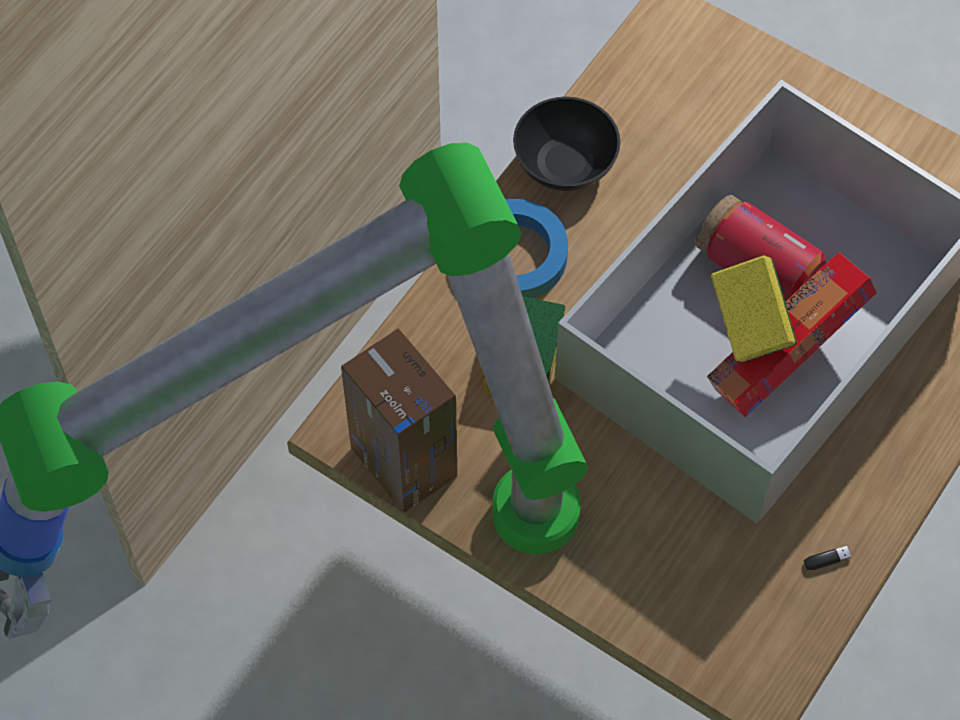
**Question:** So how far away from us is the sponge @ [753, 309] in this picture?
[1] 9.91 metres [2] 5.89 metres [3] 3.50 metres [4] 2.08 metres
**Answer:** 4

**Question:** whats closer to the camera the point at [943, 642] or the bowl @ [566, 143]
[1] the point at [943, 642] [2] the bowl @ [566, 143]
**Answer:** 2

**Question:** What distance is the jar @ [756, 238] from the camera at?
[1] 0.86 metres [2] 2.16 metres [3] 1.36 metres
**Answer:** 2

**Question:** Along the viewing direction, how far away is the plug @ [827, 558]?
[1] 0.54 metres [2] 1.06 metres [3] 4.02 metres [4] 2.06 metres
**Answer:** 4

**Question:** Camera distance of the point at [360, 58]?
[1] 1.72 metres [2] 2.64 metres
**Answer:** 2

